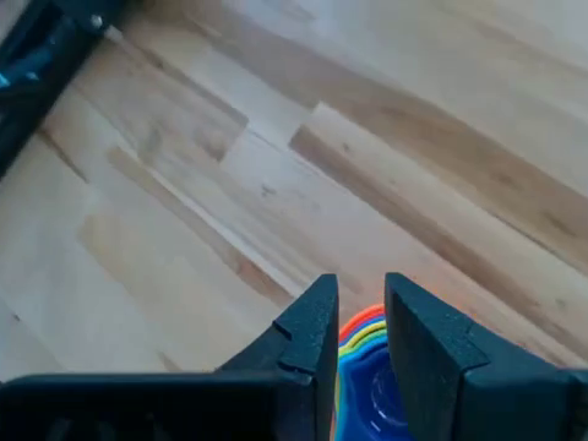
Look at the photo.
Between the spot at (256, 344) and the spot at (468, 99), which is at greater depth?
Options: the spot at (256, 344) | the spot at (468, 99)
Answer:
the spot at (468, 99)
Distance to the spot at (169, 263) exceeds distance to the spot at (384, 163) by how much?
Options: 8.5 cm | 4.4 cm | 2.3 cm
Answer:
4.4 cm
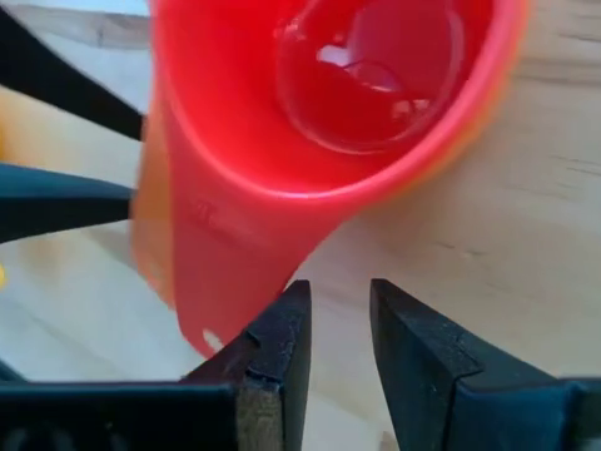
Between the spot at (110, 98) and the spot at (169, 358), which is at greater depth?
Options: the spot at (169, 358) | the spot at (110, 98)
Answer:
the spot at (169, 358)
Distance to the spot at (63, 264) exceeds distance to the spot at (129, 53) by how much?
Options: 4.8 cm | 9.7 cm
Answer:
4.8 cm
